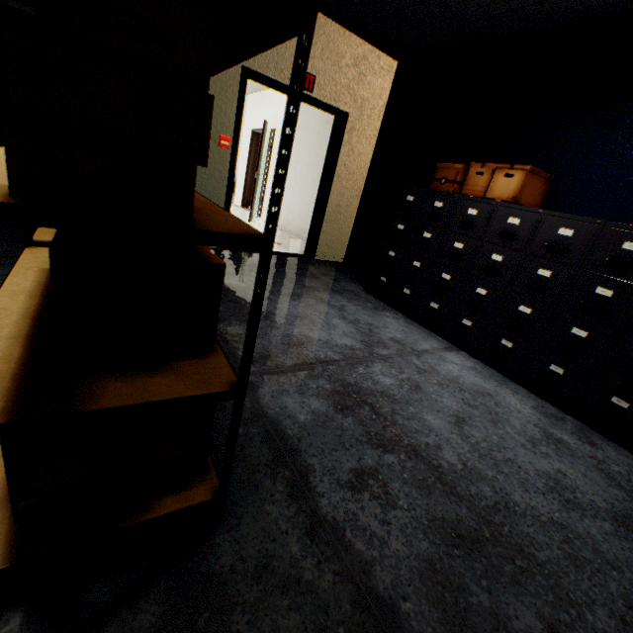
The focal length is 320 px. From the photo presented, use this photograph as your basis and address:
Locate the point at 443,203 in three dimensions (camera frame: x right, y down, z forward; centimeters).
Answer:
(128, -114, 318)

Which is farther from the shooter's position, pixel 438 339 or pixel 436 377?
pixel 438 339

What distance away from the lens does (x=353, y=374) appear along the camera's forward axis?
7.03ft

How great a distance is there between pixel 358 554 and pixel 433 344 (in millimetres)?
2225

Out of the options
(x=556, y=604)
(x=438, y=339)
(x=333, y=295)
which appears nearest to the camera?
(x=556, y=604)

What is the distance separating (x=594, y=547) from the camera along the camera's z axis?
132 centimetres

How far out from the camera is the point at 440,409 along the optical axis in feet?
6.56

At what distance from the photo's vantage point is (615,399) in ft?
6.98

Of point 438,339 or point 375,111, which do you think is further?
point 375,111

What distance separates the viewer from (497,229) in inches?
108

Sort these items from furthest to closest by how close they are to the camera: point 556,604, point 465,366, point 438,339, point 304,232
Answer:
1. point 304,232
2. point 438,339
3. point 465,366
4. point 556,604

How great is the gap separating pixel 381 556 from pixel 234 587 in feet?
1.61

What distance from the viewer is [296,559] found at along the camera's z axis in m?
1.01

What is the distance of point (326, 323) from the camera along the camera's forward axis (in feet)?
9.31

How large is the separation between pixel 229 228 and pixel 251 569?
99 centimetres

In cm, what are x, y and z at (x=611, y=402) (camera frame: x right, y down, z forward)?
(200, 58, 214)

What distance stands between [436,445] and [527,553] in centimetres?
54

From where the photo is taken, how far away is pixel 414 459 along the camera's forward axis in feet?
5.06

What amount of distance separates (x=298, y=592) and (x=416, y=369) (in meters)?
1.77

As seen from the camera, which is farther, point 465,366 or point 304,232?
point 304,232

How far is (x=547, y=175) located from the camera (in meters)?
2.71

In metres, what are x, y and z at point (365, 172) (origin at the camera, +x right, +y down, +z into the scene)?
(0.78, -2.29, 5.04)

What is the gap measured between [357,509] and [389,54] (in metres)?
5.42
